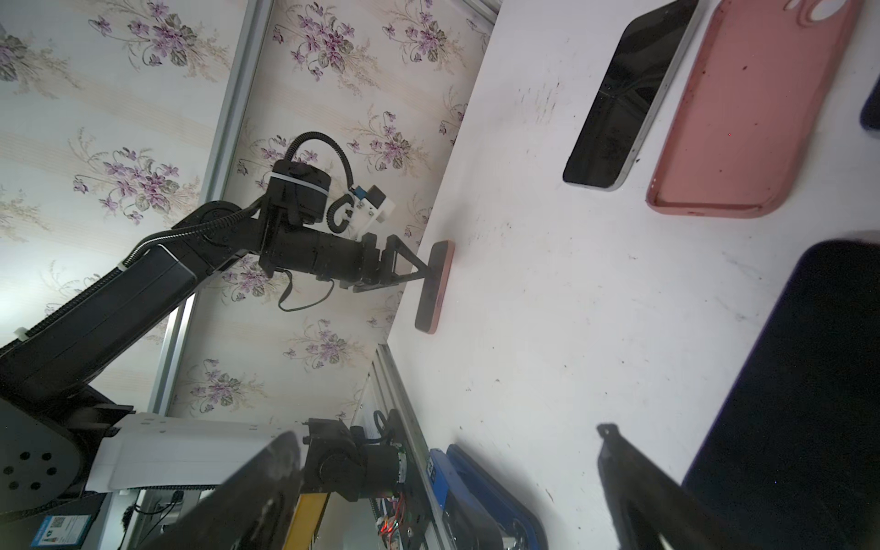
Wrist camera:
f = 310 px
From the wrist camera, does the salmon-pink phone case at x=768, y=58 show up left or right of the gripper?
For the salmon-pink phone case at x=768, y=58, it's right.
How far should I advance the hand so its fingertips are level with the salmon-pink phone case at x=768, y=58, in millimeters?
Approximately 162mm.
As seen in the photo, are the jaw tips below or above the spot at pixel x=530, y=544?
In the photo, the jaw tips are above the spot at pixel x=530, y=544.
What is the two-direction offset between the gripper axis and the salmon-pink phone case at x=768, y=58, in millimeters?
It's 201mm right and 112mm up in the gripper's frame.
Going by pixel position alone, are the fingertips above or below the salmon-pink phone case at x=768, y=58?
The fingertips appear below the salmon-pink phone case at x=768, y=58 in the 2D image.
